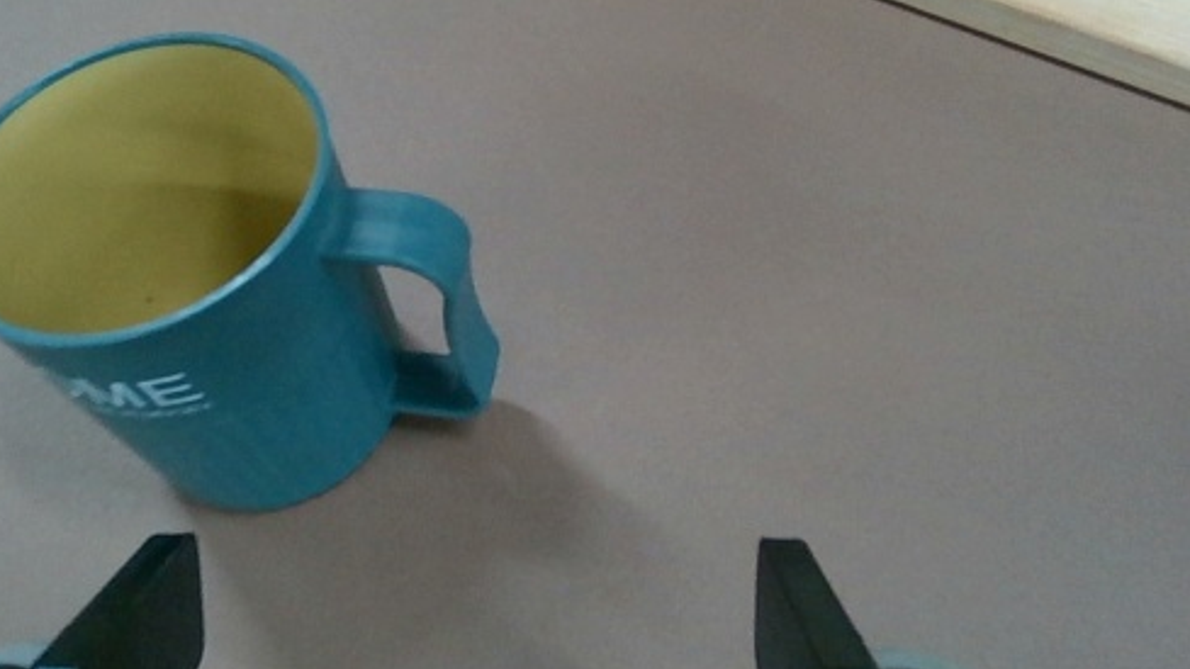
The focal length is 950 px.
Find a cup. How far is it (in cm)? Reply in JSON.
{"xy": [154, 225], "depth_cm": 24.9}
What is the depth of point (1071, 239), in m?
0.272
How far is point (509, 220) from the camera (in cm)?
29.7
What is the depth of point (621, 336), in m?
0.268
